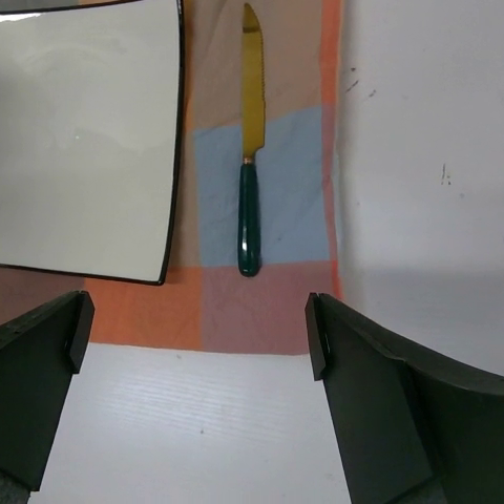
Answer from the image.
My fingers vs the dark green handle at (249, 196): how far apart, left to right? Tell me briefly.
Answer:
3.1cm right, roughly.
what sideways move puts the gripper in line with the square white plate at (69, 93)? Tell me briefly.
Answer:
Should be 11.2cm left.
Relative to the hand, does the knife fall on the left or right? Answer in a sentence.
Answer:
I'm going with right.
